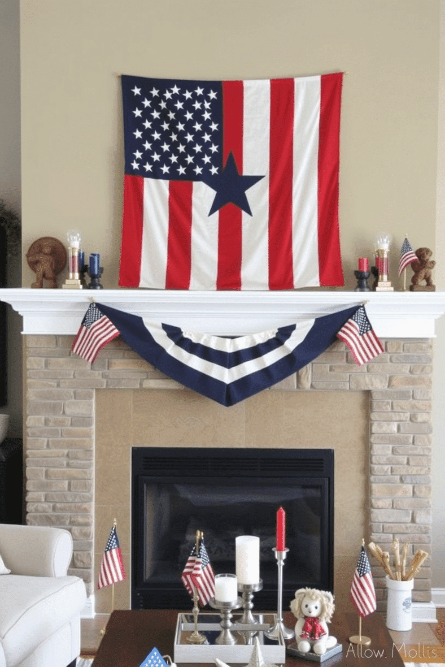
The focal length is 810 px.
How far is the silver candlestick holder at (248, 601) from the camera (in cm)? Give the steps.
Endpoints: (250, 583), (249, 623)
Actual size ~ 13.6 cm
Size in pixels = sqrt((250 - 249)**2 + (623 - 583)**2) = 40 px
Distance = focal length * actual size / size in pixels = 810 * 13.6 / 40 = 275.4 cm
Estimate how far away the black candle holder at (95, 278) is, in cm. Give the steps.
Endpoints: (100, 266), (100, 289)
Actual size ~ 11.2 cm
Size in pixels = 289 - 266 = 23 px
Distance = focal length * actual size / size in pixels = 810 * 11.2 / 23 = 394.4 cm
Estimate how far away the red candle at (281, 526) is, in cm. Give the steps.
Endpoints: (280, 506), (280, 551)
Actual size ~ 15.0 cm
Size in pixels = 551 - 506 = 45 px
Distance = focal length * actual size / size in pixels = 810 * 15.0 / 45 = 270.0 cm
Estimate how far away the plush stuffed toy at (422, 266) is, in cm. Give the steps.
Endpoints: (422, 247), (422, 290)
Actual size ~ 21.6 cm
Size in pixels = 290 - 247 = 43 px
Distance = focal length * actual size / size in pixels = 810 * 21.6 / 43 = 406.9 cm
